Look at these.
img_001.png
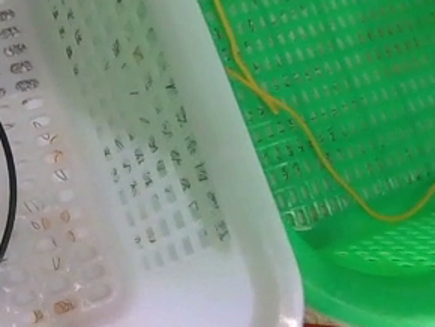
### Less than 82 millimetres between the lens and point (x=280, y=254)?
nope

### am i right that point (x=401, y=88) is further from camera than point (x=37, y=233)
yep

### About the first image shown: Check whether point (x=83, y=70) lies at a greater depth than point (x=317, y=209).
nope

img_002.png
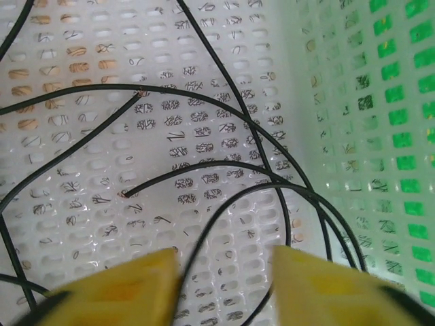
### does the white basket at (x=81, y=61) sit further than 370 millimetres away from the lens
nope

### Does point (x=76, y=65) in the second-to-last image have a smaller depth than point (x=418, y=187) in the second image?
nope

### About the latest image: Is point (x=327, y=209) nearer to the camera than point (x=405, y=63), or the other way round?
point (x=405, y=63)

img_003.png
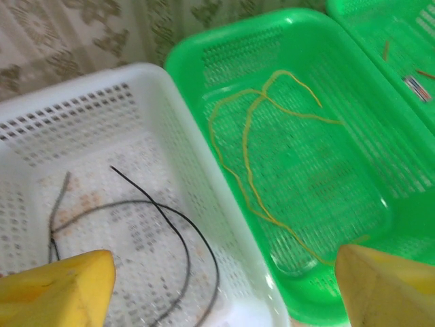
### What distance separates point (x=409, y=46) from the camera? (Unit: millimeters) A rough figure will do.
around 497 millimetres

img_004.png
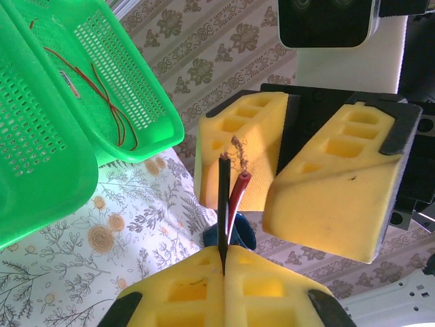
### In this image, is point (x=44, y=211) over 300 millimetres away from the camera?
nope

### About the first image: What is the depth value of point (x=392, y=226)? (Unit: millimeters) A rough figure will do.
around 301 millimetres

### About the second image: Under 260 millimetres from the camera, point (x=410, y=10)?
yep

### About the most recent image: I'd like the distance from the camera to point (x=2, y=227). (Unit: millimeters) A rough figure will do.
around 180 millimetres

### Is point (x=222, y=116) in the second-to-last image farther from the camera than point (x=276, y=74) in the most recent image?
nope

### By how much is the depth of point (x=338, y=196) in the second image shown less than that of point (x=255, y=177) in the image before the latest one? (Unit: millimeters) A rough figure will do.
230 millimetres

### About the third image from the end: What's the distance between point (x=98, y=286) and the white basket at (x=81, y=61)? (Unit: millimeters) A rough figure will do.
around 131 millimetres

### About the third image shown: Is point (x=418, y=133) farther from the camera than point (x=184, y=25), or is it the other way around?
point (x=184, y=25)

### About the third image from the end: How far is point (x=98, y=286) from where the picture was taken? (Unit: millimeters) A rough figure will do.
around 68 millimetres

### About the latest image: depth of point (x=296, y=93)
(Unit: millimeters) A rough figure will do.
around 138 millimetres

